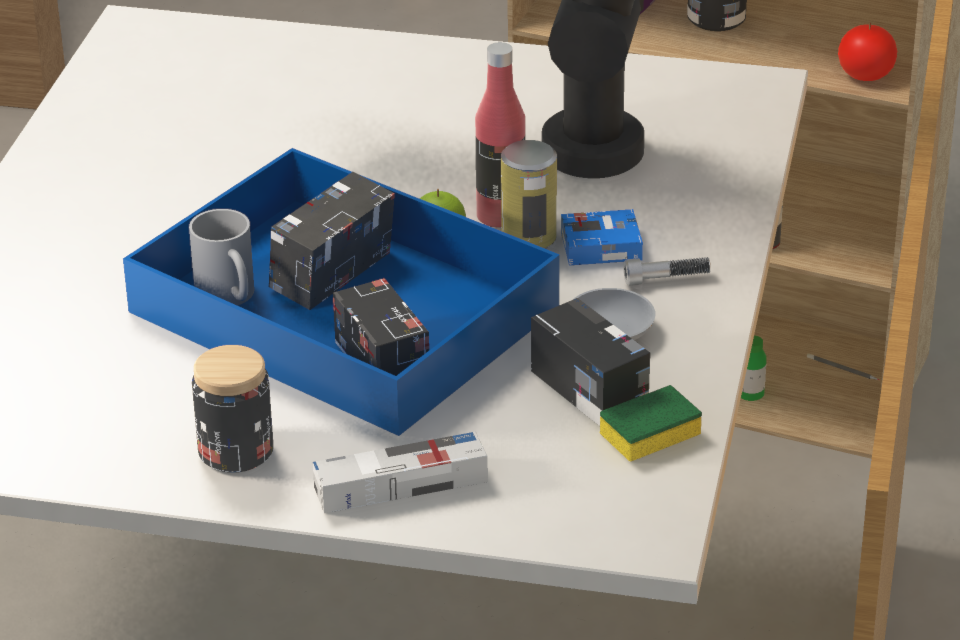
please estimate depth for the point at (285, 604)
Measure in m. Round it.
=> 3.8 m
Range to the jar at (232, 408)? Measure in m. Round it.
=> 2.7 m
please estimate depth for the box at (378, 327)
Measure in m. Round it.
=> 2.9 m
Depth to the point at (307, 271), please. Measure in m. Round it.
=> 3.0 m
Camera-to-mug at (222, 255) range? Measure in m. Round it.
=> 3.0 m
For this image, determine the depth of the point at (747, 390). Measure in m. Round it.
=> 4.2 m
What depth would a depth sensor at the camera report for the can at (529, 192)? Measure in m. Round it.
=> 3.1 m
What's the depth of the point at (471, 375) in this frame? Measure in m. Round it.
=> 2.9 m
